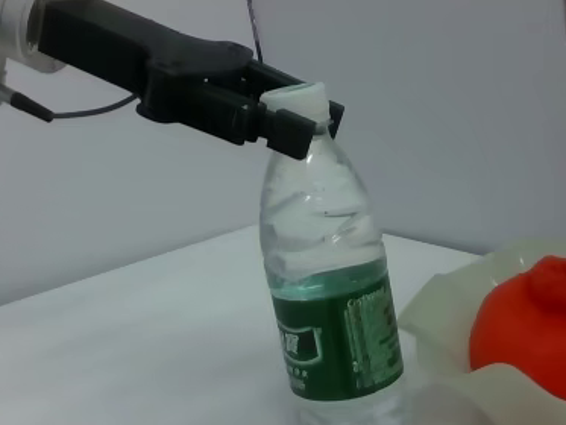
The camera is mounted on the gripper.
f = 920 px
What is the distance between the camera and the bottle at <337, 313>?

43.0 cm.

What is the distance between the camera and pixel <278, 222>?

43.3 cm.

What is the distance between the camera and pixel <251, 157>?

96.2 cm.

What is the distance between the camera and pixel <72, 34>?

44.4 cm.

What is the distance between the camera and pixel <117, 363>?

64.7 cm.

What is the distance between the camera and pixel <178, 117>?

43.2 cm.

